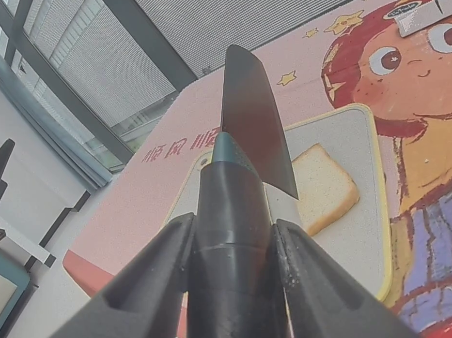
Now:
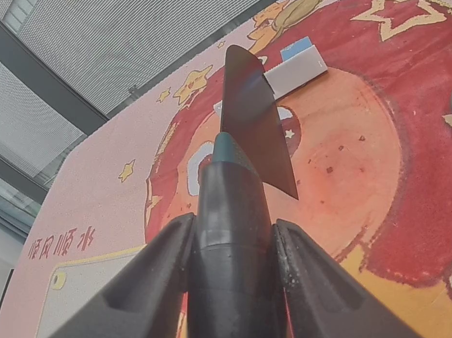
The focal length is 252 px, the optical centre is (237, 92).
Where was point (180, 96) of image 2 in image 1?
[333, 30]
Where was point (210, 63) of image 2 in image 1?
[360, 8]
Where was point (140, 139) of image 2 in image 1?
[295, 59]
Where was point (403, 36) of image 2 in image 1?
out of view
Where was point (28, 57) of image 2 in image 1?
[135, 9]
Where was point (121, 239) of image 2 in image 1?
[300, 116]
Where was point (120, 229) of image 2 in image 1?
[296, 111]
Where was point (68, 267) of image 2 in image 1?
hidden
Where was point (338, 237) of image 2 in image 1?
out of view
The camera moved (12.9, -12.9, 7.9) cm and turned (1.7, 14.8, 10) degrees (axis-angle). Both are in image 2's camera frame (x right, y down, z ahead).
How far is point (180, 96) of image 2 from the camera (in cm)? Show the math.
In image 1: (333, 30)
Lens distortion: too large to triangulate
Depth by eye ≈ 39.6 cm
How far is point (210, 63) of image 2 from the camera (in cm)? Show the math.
In image 1: (360, 8)
Lens distortion: too large to triangulate
Depth by eye ≈ 41.0 cm
